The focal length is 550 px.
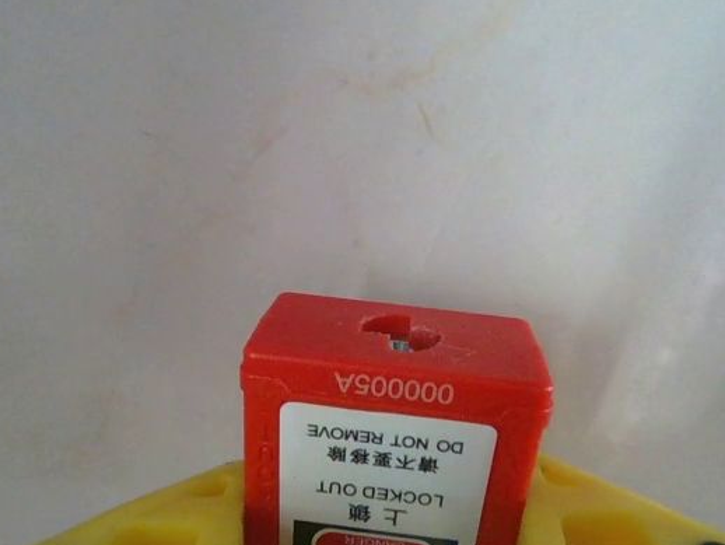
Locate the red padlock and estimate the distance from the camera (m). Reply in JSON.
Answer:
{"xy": [395, 440], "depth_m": 0.067}

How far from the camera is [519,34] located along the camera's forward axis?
0.281 ft

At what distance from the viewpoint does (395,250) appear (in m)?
0.097

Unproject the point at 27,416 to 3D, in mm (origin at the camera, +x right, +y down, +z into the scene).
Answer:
(-71, 31, 116)

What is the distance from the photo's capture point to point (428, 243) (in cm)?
9.6

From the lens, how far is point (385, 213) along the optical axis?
95mm

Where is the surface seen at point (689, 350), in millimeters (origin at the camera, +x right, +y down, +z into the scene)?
(57, 14, 94)

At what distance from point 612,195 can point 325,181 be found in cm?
4.8

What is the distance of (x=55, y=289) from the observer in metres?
0.108

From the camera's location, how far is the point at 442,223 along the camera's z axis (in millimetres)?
95

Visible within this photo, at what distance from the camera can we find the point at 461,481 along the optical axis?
6.8 cm

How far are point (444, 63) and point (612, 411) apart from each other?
0.068 meters

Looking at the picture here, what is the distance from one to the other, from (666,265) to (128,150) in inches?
3.76

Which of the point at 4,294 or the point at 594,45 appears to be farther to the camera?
the point at 4,294

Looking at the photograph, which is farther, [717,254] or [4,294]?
[4,294]

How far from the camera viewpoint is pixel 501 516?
0.070 m

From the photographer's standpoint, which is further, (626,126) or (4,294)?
(4,294)

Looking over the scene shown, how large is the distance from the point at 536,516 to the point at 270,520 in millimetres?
35
